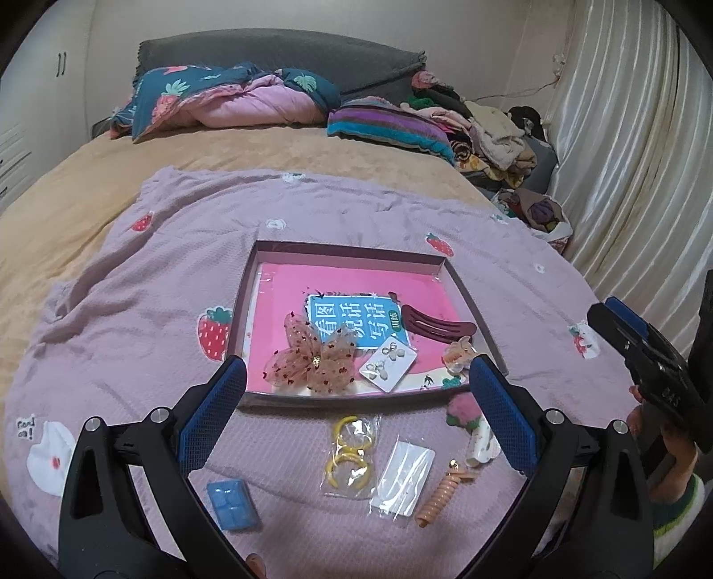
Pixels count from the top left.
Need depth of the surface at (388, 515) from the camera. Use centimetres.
17.7
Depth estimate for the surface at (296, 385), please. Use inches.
8.9
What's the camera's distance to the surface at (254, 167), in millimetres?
660
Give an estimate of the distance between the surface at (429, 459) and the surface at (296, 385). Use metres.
0.141
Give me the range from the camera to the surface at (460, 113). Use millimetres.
1490
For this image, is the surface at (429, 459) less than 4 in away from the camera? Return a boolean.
false
